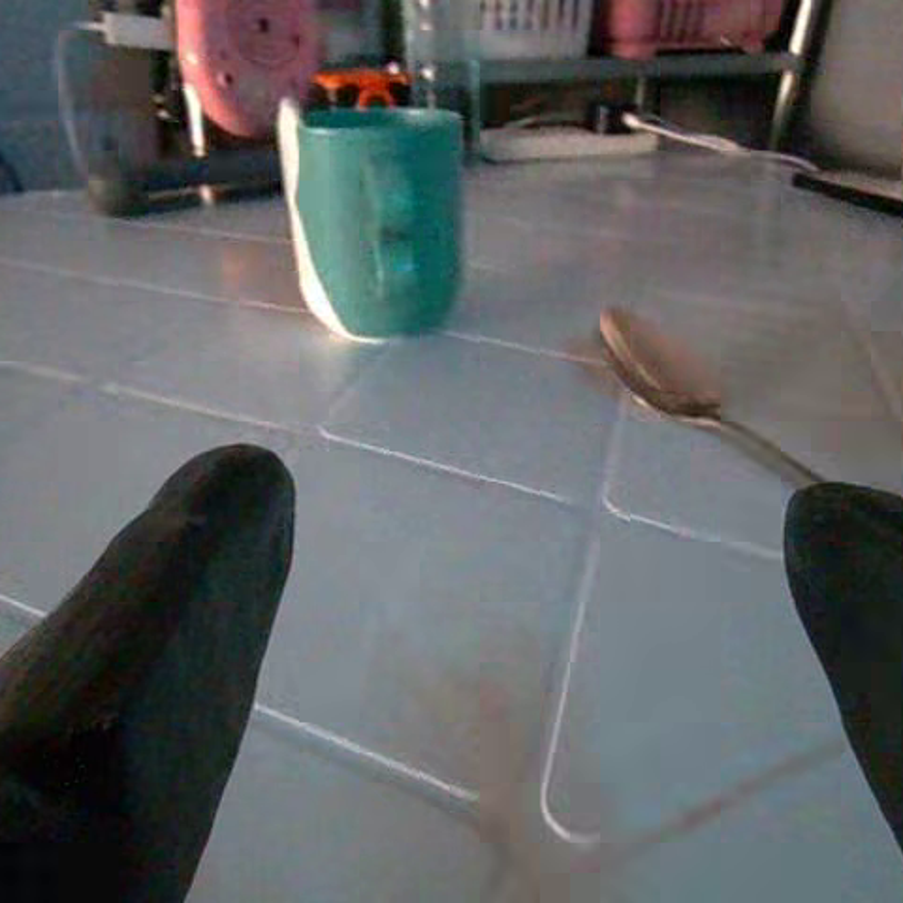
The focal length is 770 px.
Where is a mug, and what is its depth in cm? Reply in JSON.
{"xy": [373, 177], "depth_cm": 29.1}
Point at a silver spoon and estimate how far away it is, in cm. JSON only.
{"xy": [665, 380], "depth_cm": 28.6}
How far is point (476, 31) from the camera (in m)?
0.752
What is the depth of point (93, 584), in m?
0.069
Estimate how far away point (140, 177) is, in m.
0.543
